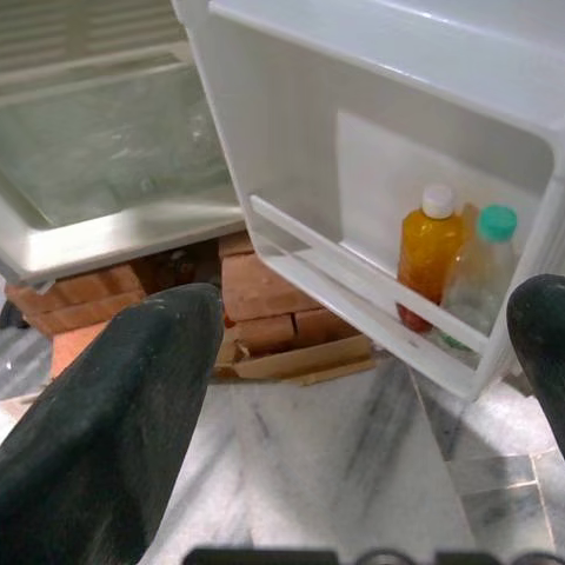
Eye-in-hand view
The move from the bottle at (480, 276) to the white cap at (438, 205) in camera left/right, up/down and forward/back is 40 millimeters left, 64 millimeters up and 6 millimeters back.
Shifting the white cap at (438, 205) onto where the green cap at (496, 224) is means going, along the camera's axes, 38 millimeters right, 22 millimeters down and 46 millimeters back.
